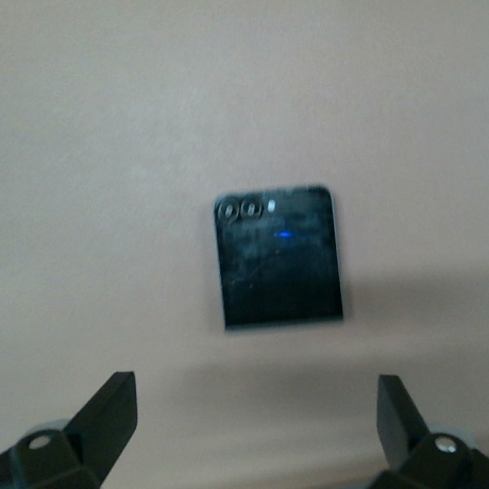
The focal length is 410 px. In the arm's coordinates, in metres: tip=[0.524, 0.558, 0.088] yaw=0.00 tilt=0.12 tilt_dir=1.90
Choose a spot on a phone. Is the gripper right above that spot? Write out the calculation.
Phone: at (276, 239)
Spot straight below the gripper: (274, 332)
Gap right in the image: about 0.003 m
Gap up in the image: about 0.057 m
Image right, in the arm's axes = (cos(yaw), sin(yaw)) = (cos(0.00), sin(0.00)) = (1.000, 0.000)
Image up, in the arm's axes = (-sin(yaw), cos(yaw)) = (0.000, 1.000)
Move = gap right * image right + gap up * image up = 0.003 * (1.000, 0.000) + 0.057 * (0.000, 1.000) = (0.003, 0.057) m
New position = tip + move = (0.524, 0.558) + (0.003, 0.057) = (0.527, 0.615) m
Distance to move = sqrt(0.003^2 + 0.057^2) = 0.057 m
Lined up (within 0.02 m)? 0.057 >= 0.02, so no
